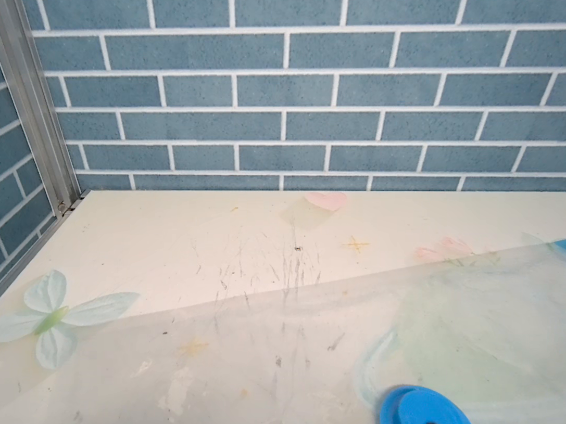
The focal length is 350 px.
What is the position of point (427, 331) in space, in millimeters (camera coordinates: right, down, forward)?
(110, 88, 277)

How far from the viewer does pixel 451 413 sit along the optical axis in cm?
22.1

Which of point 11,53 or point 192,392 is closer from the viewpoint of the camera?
point 192,392

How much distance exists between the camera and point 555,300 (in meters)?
0.312

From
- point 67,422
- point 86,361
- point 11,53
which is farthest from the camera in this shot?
point 11,53

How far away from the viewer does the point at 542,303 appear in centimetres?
30.9

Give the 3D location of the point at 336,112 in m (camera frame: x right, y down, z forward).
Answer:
(0.064, -0.116, 0.457)

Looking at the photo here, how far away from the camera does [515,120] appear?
18.11 inches

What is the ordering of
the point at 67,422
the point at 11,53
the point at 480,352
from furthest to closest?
1. the point at 11,53
2. the point at 480,352
3. the point at 67,422

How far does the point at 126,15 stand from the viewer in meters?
0.398

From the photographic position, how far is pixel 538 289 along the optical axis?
0.322 metres

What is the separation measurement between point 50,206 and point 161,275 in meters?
0.269

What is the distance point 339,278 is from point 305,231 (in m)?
0.076

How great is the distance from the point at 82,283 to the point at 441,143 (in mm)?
442

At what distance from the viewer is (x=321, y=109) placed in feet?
1.492

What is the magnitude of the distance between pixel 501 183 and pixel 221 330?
0.426 meters

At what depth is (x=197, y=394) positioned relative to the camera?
0.734 feet

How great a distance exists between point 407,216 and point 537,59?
0.218 meters

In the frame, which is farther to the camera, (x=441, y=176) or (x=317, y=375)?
(x=441, y=176)

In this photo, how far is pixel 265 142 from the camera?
47.3cm

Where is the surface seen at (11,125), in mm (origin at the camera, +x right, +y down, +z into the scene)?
(-324, -96, 396)

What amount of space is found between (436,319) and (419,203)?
0.182 metres

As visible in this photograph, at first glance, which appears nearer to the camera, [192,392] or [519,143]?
[192,392]
